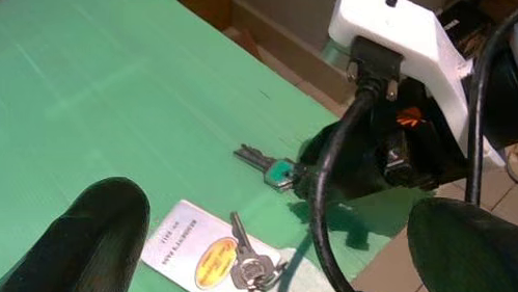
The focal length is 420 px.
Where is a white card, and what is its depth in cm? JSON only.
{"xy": [192, 246], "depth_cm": 27.3}
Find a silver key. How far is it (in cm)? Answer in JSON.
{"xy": [252, 267], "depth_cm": 26.1}
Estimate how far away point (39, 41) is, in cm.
40.6
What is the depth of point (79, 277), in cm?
6.5
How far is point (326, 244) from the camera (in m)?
0.17
